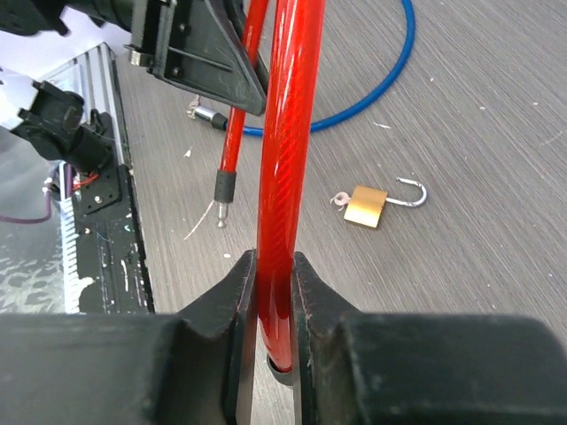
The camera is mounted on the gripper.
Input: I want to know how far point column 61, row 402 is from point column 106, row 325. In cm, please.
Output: 0.7
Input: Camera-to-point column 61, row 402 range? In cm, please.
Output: 2.9
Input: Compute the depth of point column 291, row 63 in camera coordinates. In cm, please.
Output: 9.5
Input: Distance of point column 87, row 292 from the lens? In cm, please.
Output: 49.6
